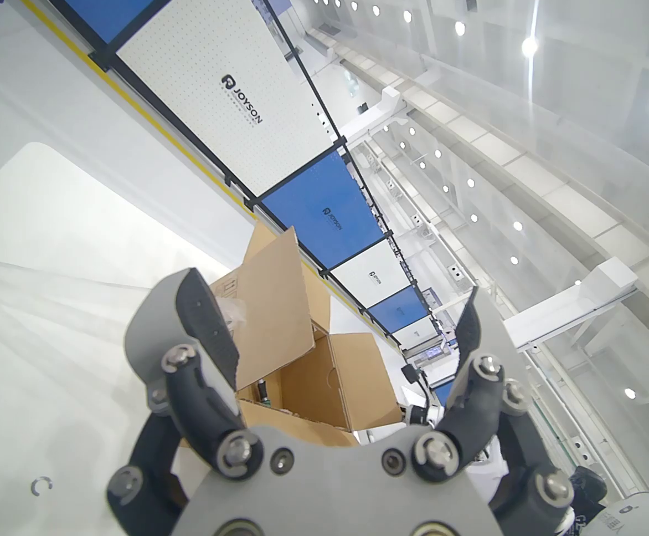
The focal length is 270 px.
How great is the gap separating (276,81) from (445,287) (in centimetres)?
866.3

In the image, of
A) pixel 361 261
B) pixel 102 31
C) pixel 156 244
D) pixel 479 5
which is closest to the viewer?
pixel 156 244

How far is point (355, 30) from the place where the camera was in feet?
34.599

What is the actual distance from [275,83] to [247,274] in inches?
87.43

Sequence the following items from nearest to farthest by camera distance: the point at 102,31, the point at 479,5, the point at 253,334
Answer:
the point at 253,334, the point at 102,31, the point at 479,5

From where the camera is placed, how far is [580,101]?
5717 millimetres

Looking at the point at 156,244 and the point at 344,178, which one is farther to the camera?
the point at 344,178

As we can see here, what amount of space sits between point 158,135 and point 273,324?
2.195m

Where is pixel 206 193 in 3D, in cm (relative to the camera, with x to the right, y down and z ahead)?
(-93.7, -59.6, 213.9)

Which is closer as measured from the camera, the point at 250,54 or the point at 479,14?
the point at 250,54

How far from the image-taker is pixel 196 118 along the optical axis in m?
2.124

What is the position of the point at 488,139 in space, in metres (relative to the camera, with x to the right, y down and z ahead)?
(5.483, -4.315, 8.532)

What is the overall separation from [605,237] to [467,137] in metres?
5.173

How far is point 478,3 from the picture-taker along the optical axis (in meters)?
6.555

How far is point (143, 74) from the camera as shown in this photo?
185.2cm

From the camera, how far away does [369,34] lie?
10.370m

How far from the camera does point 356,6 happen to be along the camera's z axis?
32.804ft

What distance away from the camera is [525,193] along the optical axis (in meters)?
7.932

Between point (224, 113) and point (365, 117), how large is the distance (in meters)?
9.219

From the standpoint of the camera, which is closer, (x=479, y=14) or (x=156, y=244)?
(x=156, y=244)

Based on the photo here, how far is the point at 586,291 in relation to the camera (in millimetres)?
6135

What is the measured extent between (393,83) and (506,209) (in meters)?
6.581

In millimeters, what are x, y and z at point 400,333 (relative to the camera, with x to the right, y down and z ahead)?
(1774, 1537, 6024)
